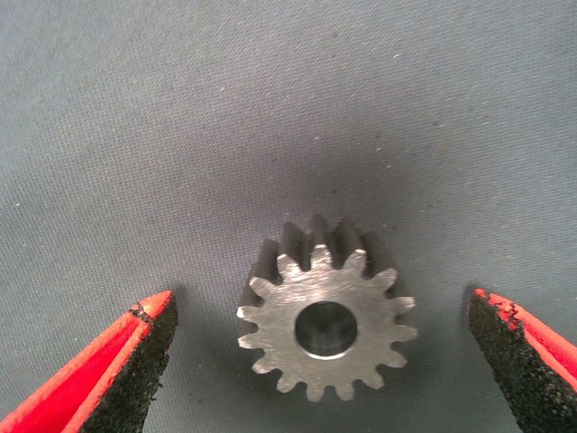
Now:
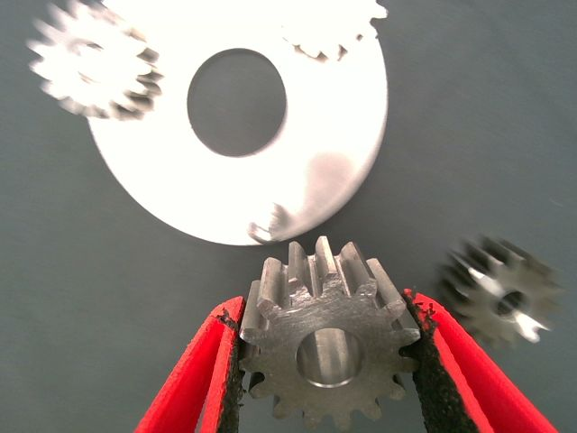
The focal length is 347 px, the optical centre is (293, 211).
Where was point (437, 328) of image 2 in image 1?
on the gripper
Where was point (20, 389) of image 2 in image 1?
out of view
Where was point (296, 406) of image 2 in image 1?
on the gripper
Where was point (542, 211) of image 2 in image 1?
out of view
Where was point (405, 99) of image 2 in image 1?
out of view
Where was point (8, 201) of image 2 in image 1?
out of view
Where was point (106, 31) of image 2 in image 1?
out of view
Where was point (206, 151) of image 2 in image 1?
out of view
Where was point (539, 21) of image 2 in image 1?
out of view
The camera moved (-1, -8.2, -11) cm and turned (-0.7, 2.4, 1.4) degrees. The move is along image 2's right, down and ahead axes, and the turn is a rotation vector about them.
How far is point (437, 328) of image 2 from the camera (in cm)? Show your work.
Same point in image 1: it moves with the camera, so can't triangulate
Depth by eye ~ 7.6 cm
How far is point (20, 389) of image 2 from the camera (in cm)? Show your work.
Same point in image 1: out of view, so can't triangulate
Depth by eye ~ 20.6 cm
